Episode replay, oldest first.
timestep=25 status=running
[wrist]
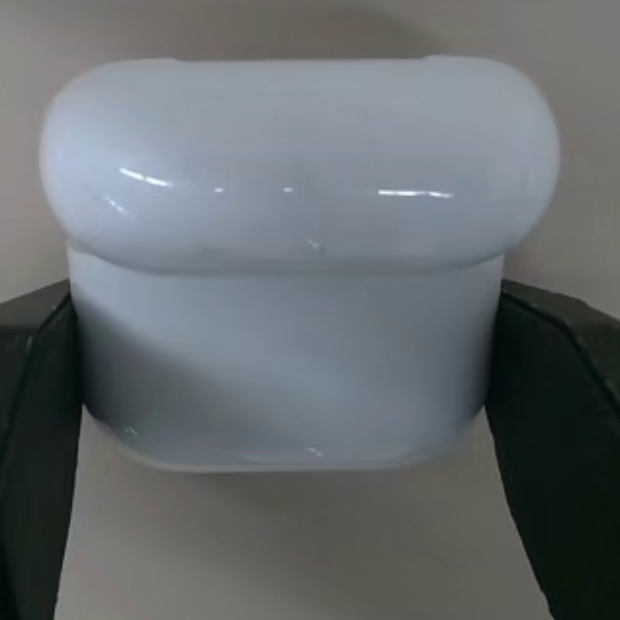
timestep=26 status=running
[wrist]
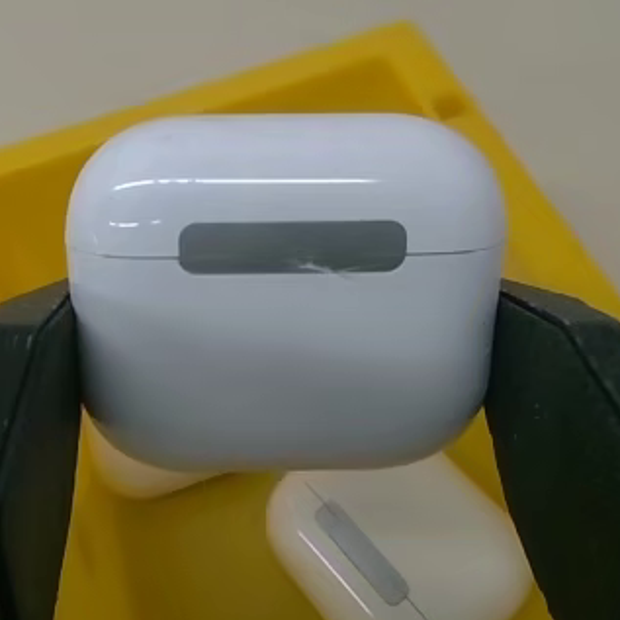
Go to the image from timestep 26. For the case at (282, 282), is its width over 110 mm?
no

